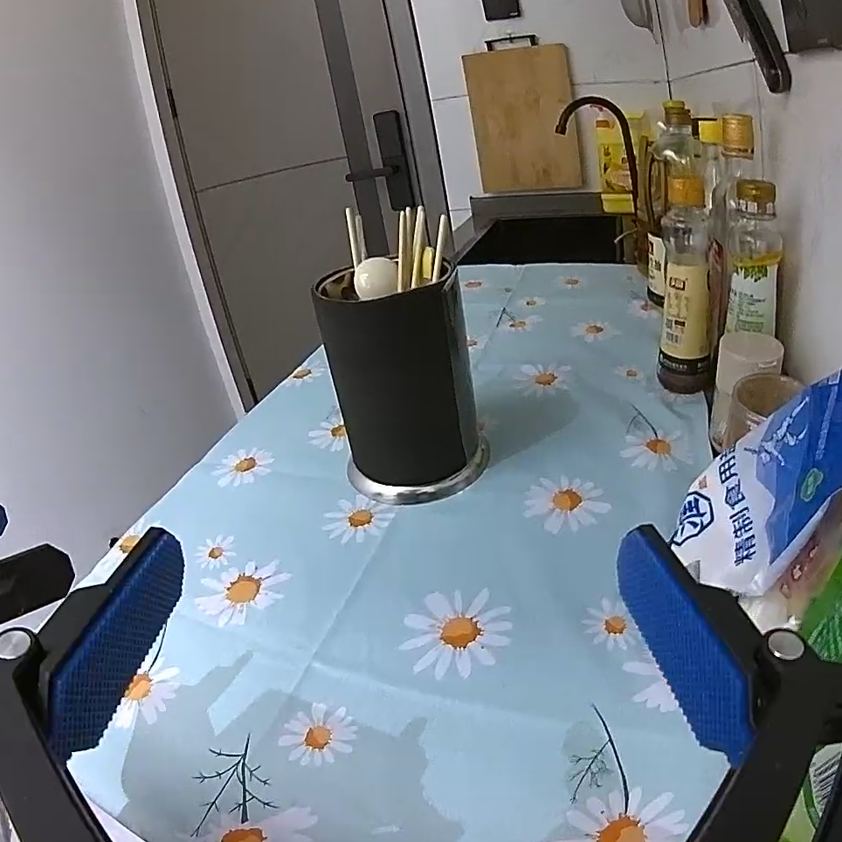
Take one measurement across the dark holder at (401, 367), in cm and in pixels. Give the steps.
True span ≈ 9.9 cm
Edges: (336, 393), (470, 370)
Span in pixels = √((470 − 336)² + (393 − 370)²) = 136 px
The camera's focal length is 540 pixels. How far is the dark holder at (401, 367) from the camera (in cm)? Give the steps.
Distance = focal length × true span / span in pixels = 540 × 9.9 / 136 = 39.3 cm
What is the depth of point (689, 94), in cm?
74.4
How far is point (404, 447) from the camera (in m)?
0.392
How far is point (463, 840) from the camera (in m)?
0.177
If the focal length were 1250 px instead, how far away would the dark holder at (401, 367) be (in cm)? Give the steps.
Distance = focal length × true span / span in pixels = 1250 × 9.9 / 136 = 91.0 cm
